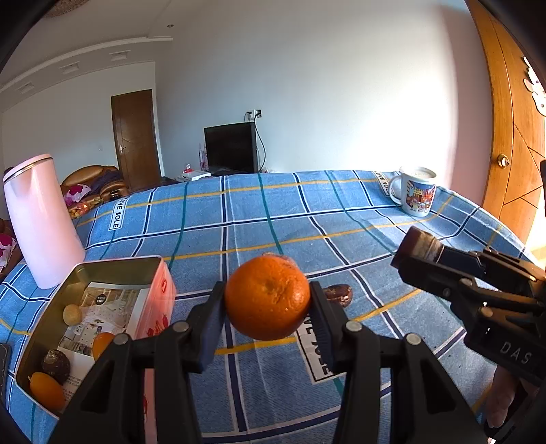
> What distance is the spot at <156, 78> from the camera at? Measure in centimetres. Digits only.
282.8
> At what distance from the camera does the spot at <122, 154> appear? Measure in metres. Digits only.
3.115
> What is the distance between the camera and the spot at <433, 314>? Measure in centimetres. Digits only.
16.0
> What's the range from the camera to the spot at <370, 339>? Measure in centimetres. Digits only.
6.5
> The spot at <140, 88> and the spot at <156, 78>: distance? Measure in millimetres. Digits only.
374
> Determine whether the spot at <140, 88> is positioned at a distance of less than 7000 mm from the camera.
yep
